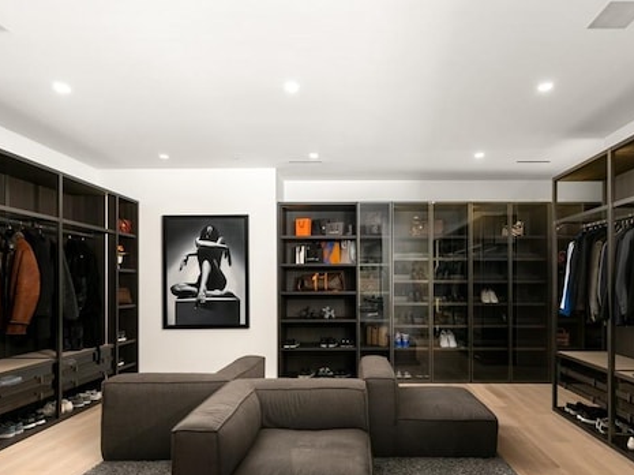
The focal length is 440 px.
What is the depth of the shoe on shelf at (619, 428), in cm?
351.8
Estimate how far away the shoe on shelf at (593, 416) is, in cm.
382.6
